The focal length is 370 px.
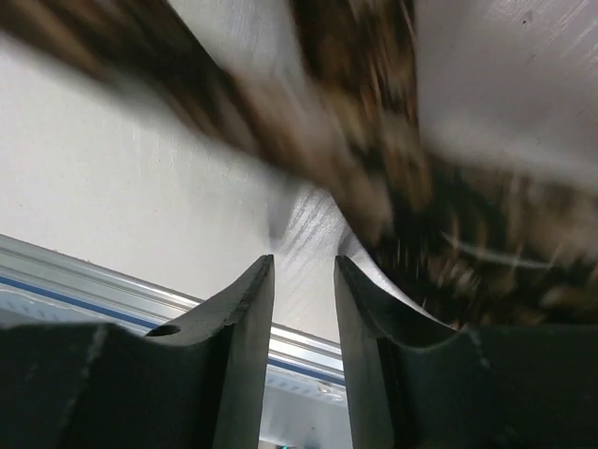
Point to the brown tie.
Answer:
(402,187)

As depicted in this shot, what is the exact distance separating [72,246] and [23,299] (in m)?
0.068

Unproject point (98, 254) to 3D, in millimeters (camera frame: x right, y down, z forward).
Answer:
(-106, 14, 187)

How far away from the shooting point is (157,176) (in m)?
0.149

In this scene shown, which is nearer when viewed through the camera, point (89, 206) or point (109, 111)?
point (109, 111)

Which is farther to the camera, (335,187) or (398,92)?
(335,187)

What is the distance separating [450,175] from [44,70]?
142mm

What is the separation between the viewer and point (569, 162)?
11.0 cm

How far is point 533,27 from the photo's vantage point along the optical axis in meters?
0.084

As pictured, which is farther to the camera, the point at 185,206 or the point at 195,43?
the point at 185,206

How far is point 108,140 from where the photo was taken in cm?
14.1

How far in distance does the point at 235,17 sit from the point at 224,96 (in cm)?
2.6

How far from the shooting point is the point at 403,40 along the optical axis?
9.5cm

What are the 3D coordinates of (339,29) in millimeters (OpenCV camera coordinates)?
(10, -52, 94)

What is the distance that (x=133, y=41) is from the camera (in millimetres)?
110

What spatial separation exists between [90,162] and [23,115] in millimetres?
26

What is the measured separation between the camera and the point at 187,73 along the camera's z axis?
0.115 metres

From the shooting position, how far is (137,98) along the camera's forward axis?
12.5 centimetres
